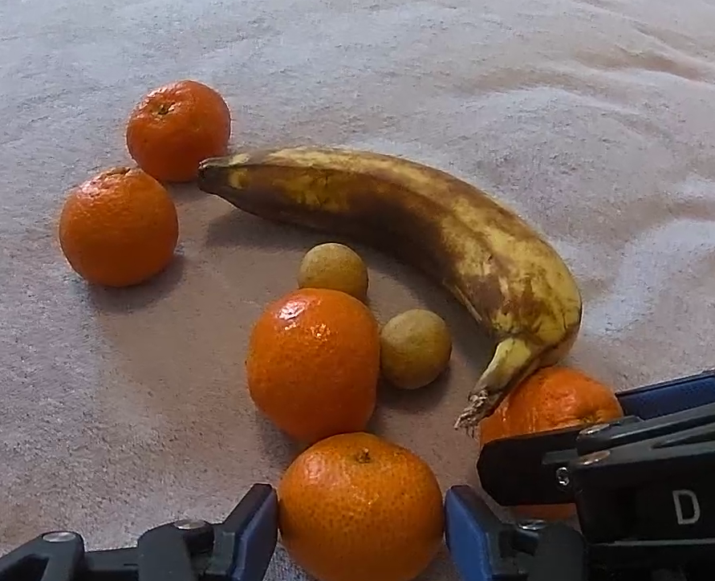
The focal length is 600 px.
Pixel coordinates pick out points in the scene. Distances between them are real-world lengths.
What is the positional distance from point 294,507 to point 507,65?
28.7 cm

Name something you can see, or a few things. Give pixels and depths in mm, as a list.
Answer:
- browned banana [429, 241]: 206 mm

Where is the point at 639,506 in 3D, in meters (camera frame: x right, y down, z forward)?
(0.046, 0.034, 0.086)

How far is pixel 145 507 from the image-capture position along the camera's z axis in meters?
0.165

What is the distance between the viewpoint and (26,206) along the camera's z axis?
0.240 m

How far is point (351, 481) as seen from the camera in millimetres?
142

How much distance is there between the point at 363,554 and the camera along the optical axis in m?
0.135

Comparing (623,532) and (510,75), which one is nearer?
(623,532)

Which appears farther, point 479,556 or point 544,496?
point 544,496

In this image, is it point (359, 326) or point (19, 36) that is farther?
point (19, 36)

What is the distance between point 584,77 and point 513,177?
0.420ft

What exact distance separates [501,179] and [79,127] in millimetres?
209

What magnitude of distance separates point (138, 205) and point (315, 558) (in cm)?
13.4

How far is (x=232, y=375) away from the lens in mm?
196

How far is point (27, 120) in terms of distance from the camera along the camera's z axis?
0.282 m

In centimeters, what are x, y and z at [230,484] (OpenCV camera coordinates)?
(-3.9, 5.8, 17.2)

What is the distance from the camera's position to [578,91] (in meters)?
0.325

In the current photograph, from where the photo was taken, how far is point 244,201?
0.225m
